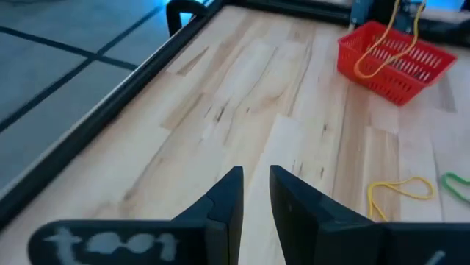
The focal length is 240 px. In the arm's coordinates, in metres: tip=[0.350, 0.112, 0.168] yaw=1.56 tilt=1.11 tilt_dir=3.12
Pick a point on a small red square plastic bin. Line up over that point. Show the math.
Small red square plastic bin: at (436, 61)
Where the gripper would land: below the image
Gap right in the image: about 0.320 m
Gap up in the image: about 0.294 m
Image right, in the arm's axes = (cos(yaw), sin(yaw)) = (cos(1.56), sin(1.56)) = (0.011, 1.000)
Image up, in the arm's axes = (-sin(yaw), cos(yaw)) = (-1.000, 0.011)
Move = gap right * image right + gap up * image up = 0.320 * (0.011, 1.000) + 0.294 * (-1.000, 0.011) = (-0.290, 0.323) m
Target = tip + move = (0.350, 0.112) + (-0.290, 0.323) = (0.060, 0.435) m
Length of the move = sqrt((-0.290)^2 + 0.323^2) = 0.434 m
Lined up already (within 0.02 m)? 0.434 >= 0.02, so no
